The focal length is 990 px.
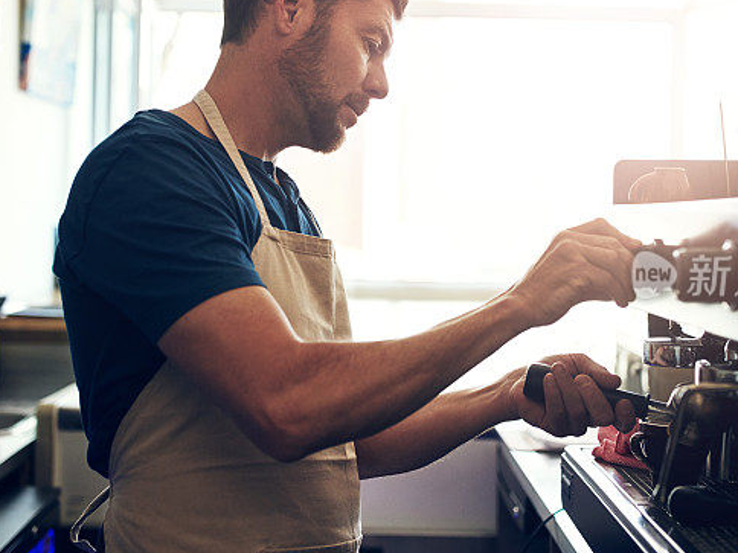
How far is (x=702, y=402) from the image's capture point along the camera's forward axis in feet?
3.98

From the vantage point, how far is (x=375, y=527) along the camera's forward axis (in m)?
2.65

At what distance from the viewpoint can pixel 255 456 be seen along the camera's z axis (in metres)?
1.17

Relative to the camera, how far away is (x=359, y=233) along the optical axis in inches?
174

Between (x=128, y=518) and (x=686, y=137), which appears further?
(x=686, y=137)

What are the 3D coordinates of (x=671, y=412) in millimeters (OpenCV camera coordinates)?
(418, 187, 1374)

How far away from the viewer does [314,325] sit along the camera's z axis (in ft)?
4.18

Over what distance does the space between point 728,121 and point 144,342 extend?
10.8ft

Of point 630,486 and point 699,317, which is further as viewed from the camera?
point 630,486

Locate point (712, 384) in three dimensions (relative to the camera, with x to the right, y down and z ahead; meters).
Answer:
(0.41, 0.13, 1.18)

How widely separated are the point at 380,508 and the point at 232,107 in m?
1.60

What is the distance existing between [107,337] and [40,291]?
8.65 feet

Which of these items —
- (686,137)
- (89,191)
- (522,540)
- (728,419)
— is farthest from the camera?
(686,137)

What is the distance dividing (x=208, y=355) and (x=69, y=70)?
301cm

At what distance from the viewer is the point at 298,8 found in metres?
1.27

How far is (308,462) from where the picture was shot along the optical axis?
48.0 inches

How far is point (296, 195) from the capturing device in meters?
1.41

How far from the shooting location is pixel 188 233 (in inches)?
39.2

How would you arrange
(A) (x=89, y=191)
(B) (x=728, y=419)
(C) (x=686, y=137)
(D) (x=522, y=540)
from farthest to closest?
(C) (x=686, y=137) → (D) (x=522, y=540) → (B) (x=728, y=419) → (A) (x=89, y=191)

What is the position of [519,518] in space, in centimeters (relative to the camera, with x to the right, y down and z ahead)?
(32, 52, 214)

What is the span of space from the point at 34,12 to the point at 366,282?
71.7 inches

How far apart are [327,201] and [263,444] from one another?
134 inches

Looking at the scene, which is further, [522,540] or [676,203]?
[522,540]
